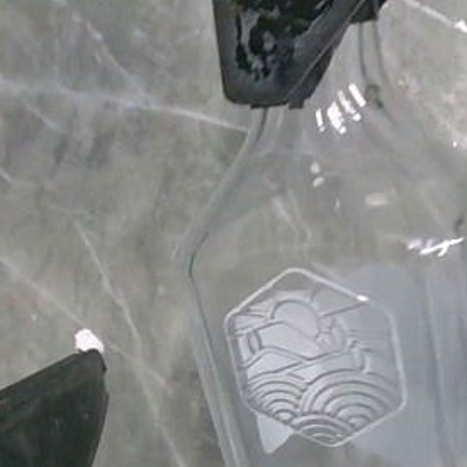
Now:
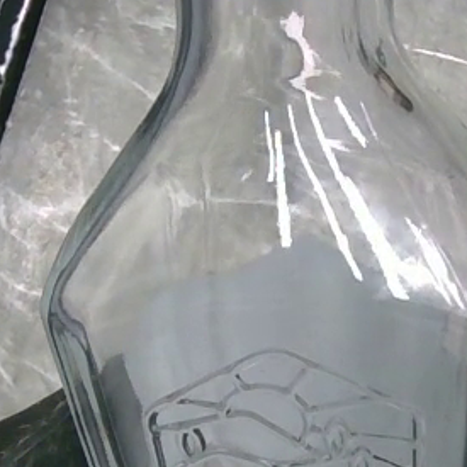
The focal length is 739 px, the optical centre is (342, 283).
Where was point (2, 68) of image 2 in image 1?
out of view
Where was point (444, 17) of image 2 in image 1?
out of view
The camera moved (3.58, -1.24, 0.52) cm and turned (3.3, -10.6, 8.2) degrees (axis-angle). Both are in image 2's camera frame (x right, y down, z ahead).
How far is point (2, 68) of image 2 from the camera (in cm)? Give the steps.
Same point in image 1: out of view, so can't triangulate
Depth by eye ≈ 26.9 cm
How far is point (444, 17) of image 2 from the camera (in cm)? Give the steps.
Same point in image 1: out of view, so can't triangulate
Depth by eye ≈ 30.1 cm
